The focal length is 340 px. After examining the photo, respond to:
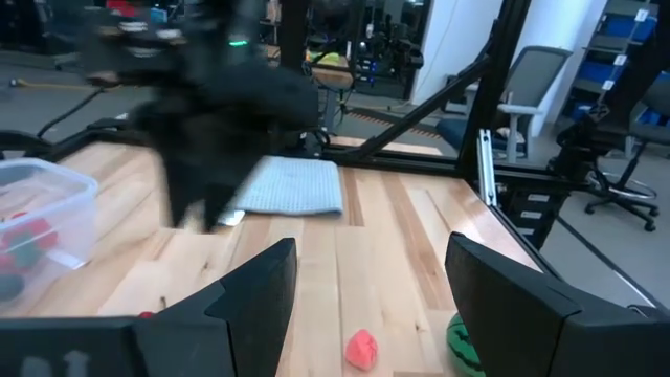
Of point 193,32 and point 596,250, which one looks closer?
point 193,32

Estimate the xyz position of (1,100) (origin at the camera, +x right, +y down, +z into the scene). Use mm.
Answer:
(-3114, -852, 3110)

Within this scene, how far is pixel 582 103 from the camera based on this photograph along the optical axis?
4.53m

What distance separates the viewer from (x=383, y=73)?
6.917 feet

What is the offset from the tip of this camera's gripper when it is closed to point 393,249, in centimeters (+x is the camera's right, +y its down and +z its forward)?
(6.2, 5.7, 34.0)

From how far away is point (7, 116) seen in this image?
109.16 inches

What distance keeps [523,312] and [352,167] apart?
24.46 inches

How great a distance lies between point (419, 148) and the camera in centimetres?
82.3

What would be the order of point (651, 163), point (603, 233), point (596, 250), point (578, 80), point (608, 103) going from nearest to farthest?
point (608, 103) → point (596, 250) → point (603, 233) → point (651, 163) → point (578, 80)

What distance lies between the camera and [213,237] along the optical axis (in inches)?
16.56

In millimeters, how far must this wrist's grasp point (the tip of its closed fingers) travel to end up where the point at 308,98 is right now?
122

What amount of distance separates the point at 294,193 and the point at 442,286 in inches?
10.17

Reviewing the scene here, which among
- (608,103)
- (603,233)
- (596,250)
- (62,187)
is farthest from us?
(603,233)

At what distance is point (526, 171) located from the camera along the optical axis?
741 millimetres

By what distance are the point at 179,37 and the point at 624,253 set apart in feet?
9.42

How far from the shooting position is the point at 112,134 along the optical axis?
0.64m

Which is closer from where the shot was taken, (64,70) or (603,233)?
(603,233)

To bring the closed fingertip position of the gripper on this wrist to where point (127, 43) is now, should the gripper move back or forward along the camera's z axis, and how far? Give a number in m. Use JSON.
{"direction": "forward", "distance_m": 0.072}

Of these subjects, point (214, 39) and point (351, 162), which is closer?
point (214, 39)

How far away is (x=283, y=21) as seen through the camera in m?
0.53

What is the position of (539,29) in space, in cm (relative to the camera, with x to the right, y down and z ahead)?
(242.1, -195.4, 404.2)

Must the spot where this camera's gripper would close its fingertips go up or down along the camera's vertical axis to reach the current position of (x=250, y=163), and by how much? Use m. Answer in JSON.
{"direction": "up", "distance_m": 0.039}

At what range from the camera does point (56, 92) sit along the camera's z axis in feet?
11.49

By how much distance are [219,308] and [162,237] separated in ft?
1.30

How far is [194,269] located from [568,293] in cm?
36.8

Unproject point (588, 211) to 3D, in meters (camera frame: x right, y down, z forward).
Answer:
(2.036, 0.153, 2.732)

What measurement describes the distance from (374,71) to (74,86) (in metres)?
3.58
